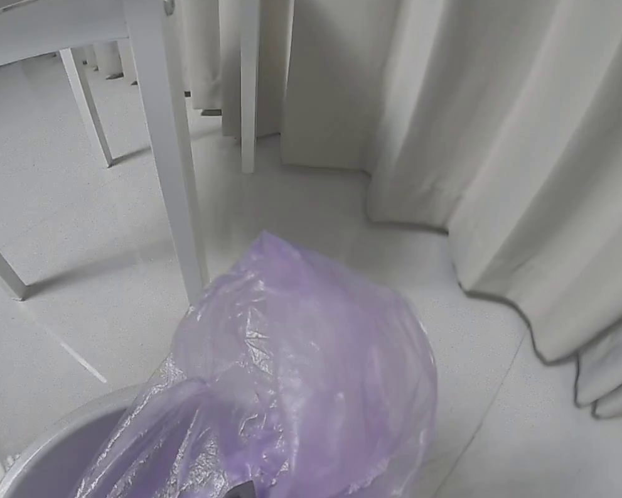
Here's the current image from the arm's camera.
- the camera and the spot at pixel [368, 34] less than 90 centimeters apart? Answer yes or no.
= yes
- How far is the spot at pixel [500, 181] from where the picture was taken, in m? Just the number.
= 0.468
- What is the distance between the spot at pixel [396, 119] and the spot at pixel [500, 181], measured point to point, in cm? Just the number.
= 18.2
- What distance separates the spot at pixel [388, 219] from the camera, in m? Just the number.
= 0.612
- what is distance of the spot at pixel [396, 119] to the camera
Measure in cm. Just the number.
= 51.4
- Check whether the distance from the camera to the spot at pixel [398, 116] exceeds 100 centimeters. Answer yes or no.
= no
